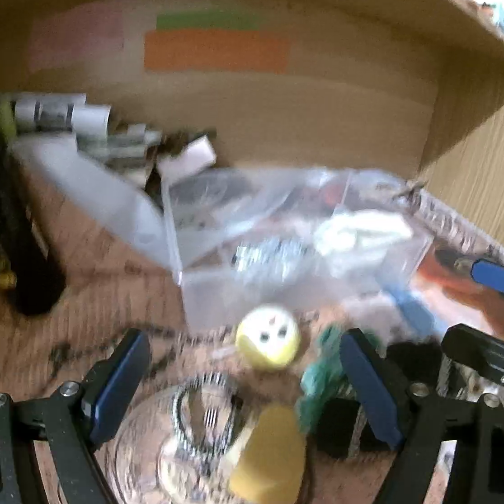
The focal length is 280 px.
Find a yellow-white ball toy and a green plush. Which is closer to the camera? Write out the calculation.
Yellow-white ball toy: pixel (268, 344), depth ≈ 19.3 cm
Green plush: pixel (324, 373), depth ≈ 15.2 cm
Compare the depths: 15.2 < 19.3
Answer: green plush
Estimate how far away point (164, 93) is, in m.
0.329
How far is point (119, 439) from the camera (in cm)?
14.5
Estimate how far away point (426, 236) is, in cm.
24.5
